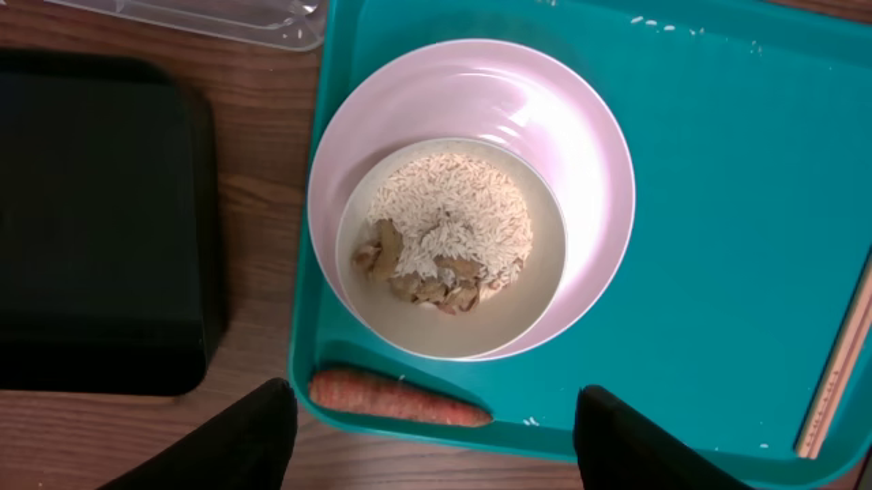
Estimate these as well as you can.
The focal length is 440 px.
In the eye-in-hand camera, the up/down gap between the gripper's aim and the teal tray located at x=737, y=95 is 38 millimeters up.
The distance from the fingertips to the bowl located at x=431, y=334 is 166 millimeters.
From the lens, the carrot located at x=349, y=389 is about 279 millimeters away.
From where the picture was taken, the teal tray is about 260 millimeters away.
